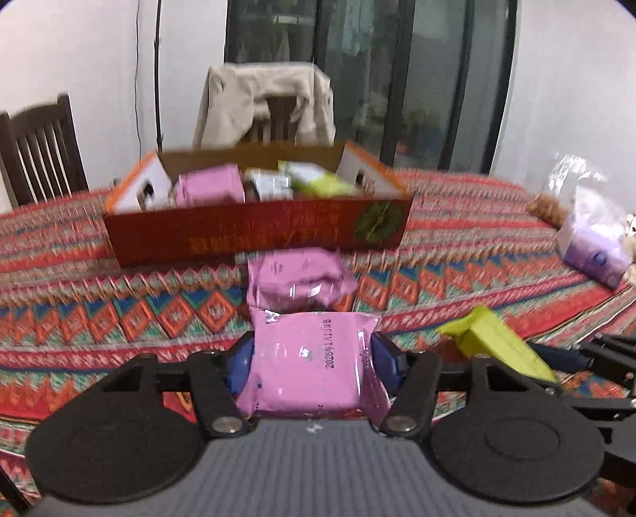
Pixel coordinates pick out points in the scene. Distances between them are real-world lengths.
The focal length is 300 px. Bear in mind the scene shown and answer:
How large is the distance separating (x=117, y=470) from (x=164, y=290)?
0.238 meters

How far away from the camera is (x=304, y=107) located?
3.396 ft

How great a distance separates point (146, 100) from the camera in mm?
1208

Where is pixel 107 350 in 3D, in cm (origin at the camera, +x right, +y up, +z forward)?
(-16.7, -6.8, 18.8)

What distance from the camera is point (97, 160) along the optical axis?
948mm

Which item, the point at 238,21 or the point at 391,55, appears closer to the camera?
the point at 238,21

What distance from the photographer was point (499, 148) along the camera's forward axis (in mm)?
2188

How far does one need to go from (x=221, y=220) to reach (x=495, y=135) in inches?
111.14

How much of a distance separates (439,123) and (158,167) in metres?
2.260

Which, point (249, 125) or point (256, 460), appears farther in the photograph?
point (249, 125)

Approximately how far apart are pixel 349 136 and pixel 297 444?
215.5 centimetres

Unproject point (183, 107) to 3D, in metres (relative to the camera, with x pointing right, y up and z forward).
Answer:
(-0.736, 0.873, 1.362)

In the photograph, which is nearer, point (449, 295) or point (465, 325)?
point (465, 325)

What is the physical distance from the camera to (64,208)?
380 millimetres

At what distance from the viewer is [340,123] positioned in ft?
6.245

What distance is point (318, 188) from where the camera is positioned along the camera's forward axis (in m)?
0.358

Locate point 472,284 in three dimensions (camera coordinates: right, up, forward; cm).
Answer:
(17.2, -2.2, 29.5)

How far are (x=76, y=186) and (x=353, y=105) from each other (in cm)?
174.8

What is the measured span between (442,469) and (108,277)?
322 mm

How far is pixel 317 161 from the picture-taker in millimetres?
481

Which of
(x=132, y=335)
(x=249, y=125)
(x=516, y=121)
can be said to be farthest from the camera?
(x=516, y=121)

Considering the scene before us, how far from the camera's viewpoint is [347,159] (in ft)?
1.528

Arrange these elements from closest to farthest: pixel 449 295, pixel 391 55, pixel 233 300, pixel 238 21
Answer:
pixel 233 300 → pixel 449 295 → pixel 238 21 → pixel 391 55
